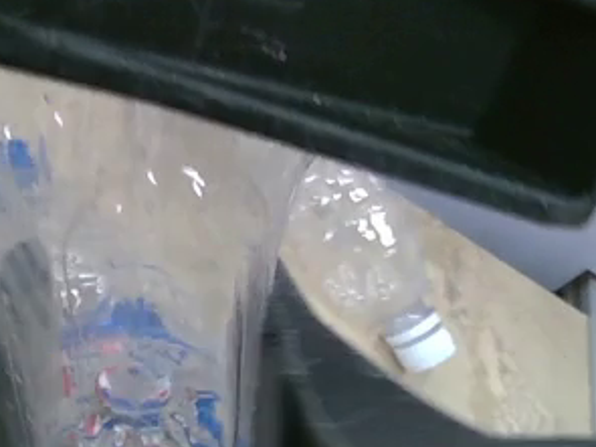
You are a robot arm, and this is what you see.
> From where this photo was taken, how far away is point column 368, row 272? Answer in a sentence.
Measured from the camera, point column 368, row 272 is 17.6 inches away.
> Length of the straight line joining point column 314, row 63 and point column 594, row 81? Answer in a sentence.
Point column 314, row 63 and point column 594, row 81 are 1.2 inches apart.
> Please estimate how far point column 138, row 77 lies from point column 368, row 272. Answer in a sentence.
A straight line from point column 138, row 77 to point column 368, row 272 would be 14.9 inches long.
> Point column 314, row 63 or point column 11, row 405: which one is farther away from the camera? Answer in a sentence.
Given point column 314, row 63 and point column 11, row 405, the farther one from the lens is point column 11, row 405.
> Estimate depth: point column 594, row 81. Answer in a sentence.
Point column 594, row 81 appears at a camera distance of 3.6 inches.
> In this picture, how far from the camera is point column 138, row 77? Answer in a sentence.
In camera coordinates, point column 138, row 77 has a depth of 3.0 inches.
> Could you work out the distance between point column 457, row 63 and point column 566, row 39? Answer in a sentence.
A string stretched from point column 457, row 63 to point column 566, row 39 would measure 0.5 inches.
